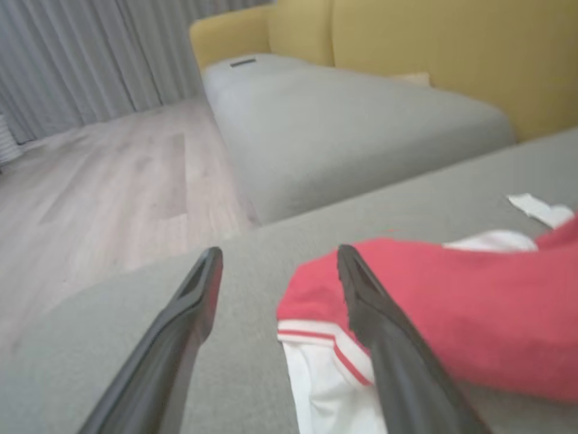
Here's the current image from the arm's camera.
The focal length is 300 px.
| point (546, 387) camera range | 145 mm |
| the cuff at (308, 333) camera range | 214 mm |
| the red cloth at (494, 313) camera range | 163 mm |
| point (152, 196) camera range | 1369 mm |
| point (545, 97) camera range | 627 mm |
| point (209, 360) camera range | 222 mm |
